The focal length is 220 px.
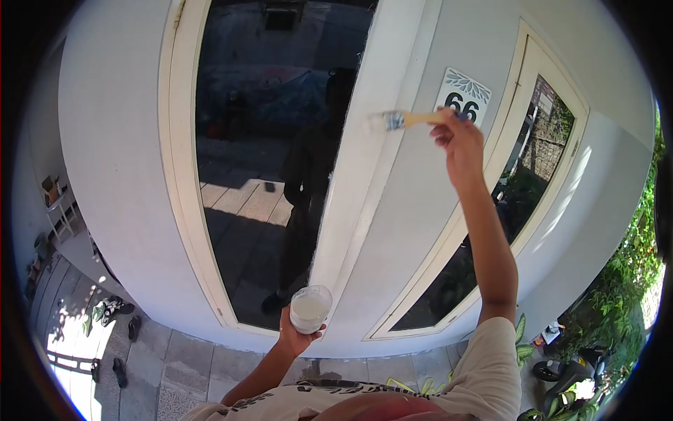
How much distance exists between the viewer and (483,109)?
41.3 centimetres

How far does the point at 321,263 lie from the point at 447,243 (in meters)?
0.428

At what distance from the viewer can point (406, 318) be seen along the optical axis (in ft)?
6.022

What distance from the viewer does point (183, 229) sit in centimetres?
55.0

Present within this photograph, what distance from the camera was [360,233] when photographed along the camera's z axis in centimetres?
61.5

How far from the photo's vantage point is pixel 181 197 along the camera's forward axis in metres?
0.482

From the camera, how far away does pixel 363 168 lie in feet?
1.550

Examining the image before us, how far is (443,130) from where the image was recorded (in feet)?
1.069

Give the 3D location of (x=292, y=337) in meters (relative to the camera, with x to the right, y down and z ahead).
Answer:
(-0.115, 0.296, 0.426)

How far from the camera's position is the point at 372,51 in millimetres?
320

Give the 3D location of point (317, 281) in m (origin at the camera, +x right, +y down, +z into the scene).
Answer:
(-0.083, 0.239, 0.680)

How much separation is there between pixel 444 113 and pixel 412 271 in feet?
1.964

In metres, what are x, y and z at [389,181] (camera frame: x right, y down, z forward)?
(0.116, -0.066, 0.519)

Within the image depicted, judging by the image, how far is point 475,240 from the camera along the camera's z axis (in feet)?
1.082
